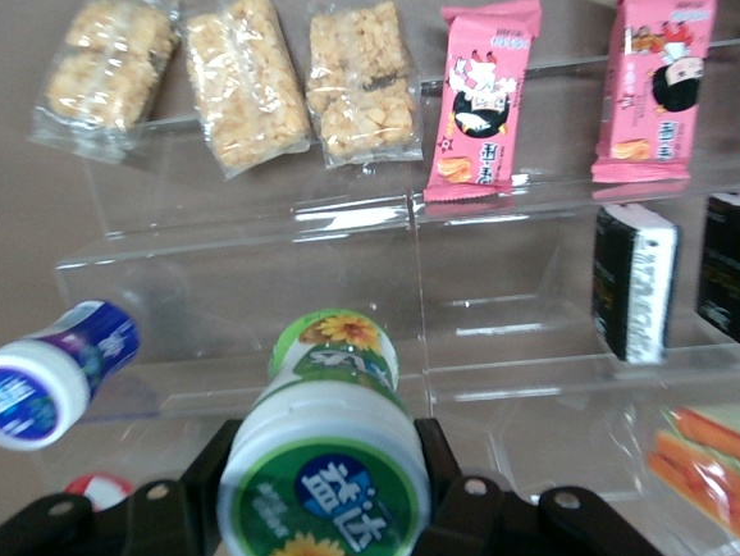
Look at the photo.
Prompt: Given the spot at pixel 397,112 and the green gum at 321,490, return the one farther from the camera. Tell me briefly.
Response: The spot at pixel 397,112, by depth.

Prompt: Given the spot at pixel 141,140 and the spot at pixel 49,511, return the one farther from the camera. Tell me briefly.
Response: The spot at pixel 141,140, by depth.

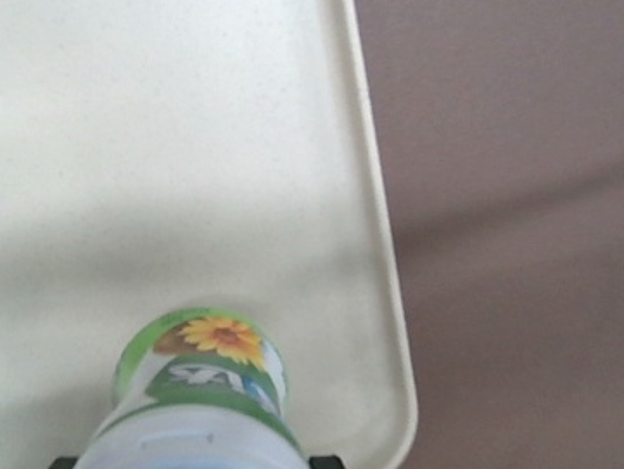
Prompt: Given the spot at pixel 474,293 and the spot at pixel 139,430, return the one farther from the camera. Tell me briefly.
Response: The spot at pixel 474,293, by depth.

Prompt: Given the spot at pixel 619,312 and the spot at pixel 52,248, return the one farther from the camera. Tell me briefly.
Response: The spot at pixel 619,312, by depth.

